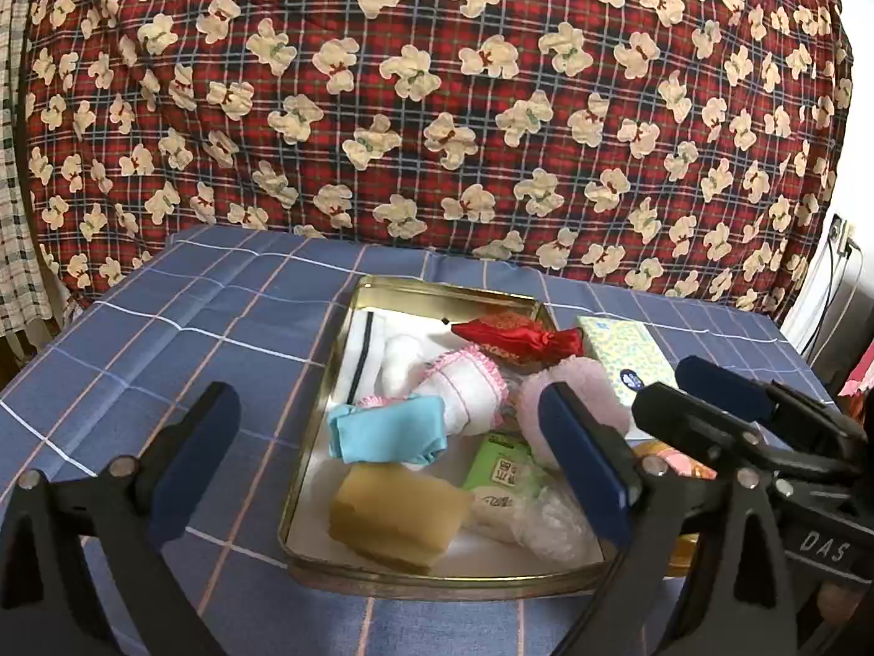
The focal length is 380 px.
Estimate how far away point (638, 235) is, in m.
0.507
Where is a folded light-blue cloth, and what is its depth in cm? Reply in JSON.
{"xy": [386, 429], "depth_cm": 18.9}
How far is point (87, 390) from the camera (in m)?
0.242
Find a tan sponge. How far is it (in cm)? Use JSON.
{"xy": [398, 513], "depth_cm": 15.1}
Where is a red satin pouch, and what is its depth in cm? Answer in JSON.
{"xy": [513, 340], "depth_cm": 29.4}
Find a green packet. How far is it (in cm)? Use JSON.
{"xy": [500, 469], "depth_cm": 21.1}
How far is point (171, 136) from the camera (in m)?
0.519
